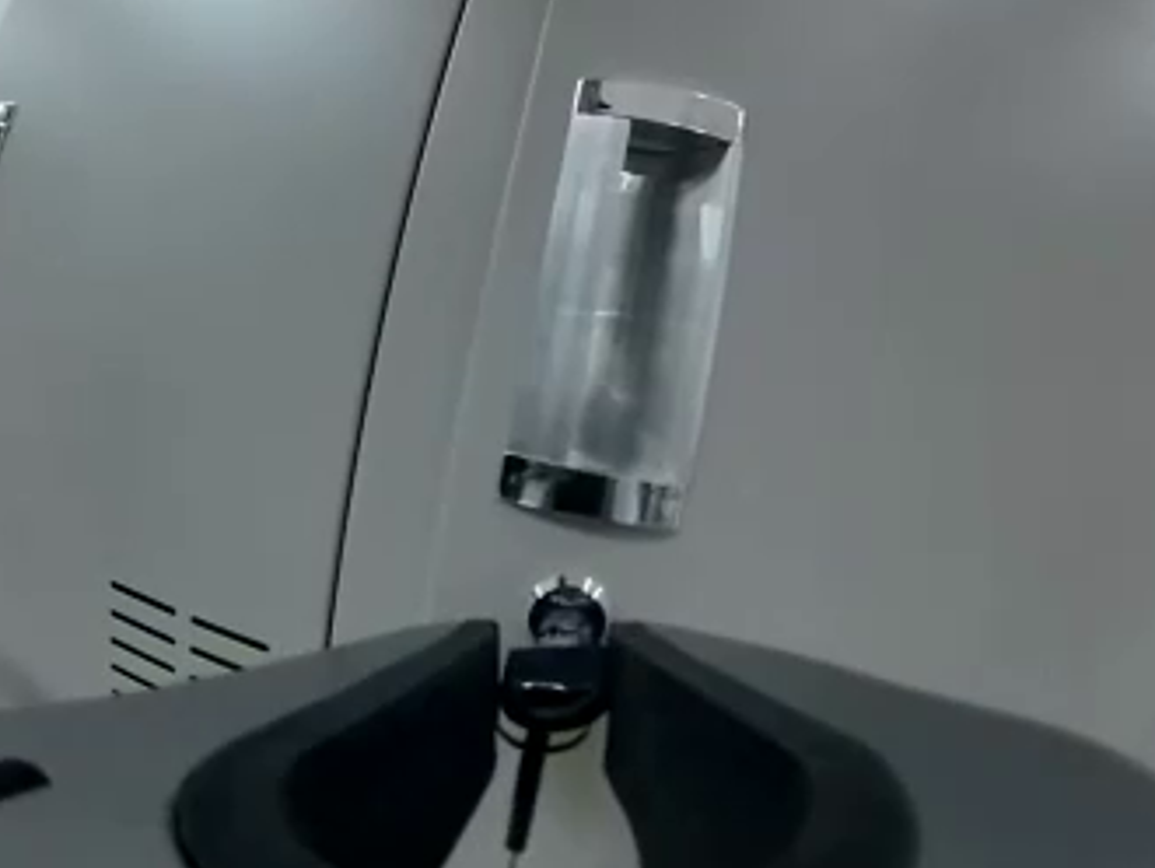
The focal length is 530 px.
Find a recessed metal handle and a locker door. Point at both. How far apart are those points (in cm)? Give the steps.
Recessed metal handle: pixel (621, 299), depth ≈ 13.2 cm
Locker door: pixel (957, 365), depth ≈ 12.2 cm
Offset in the image plane ≈ 9.3 cm
Depth offset = 13.2 - 12.2 = 1.0 cm
Total distance = sqrt(offset in the image plane^2 + depth offset^2) = sqrt(9.3^2 + 1.0^2) = 9.4 cm
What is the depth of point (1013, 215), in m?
0.121
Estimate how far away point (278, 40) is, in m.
0.155
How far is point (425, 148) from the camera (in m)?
0.146
